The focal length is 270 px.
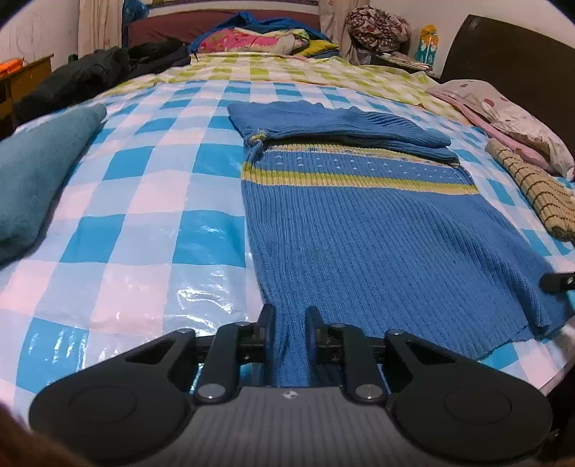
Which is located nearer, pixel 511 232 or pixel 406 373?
pixel 406 373

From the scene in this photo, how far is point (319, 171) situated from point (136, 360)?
25.0 centimetres

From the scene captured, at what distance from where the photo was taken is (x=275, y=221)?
0.714 ft

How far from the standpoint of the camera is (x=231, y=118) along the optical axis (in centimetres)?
35.8

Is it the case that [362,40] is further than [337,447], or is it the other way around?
[362,40]

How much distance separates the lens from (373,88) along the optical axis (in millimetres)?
713

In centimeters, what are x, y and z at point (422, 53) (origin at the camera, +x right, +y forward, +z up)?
(100.0, 142.8, 148.1)

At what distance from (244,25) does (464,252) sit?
207.2cm

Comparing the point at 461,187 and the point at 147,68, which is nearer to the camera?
the point at 461,187

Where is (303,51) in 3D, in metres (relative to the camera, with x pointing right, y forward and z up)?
(0.091, 1.466, 1.358)

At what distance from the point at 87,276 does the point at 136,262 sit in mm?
44

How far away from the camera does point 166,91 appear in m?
0.47

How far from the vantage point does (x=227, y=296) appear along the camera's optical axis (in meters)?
0.17

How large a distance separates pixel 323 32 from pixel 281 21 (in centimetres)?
35.8

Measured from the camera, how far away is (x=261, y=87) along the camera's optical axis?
53.7 cm

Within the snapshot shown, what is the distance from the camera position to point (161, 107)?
1.288 ft

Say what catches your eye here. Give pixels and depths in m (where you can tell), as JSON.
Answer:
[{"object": "blue knit sweater", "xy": [359, 223], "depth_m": 0.227}, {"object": "dark headboard", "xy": [510, 58]}, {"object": "blue-and-white checked sheet", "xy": [144, 223], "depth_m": 0.202}, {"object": "tan striped knit", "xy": [536, 190]}, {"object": "folded teal cloth", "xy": [40, 172]}]

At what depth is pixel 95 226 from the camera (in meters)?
0.19
